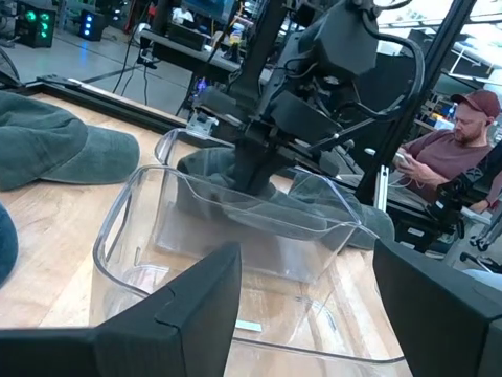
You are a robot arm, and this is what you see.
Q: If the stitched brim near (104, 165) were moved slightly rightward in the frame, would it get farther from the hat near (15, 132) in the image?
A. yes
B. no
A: A. yes
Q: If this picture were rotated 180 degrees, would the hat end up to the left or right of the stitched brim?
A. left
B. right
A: B. right
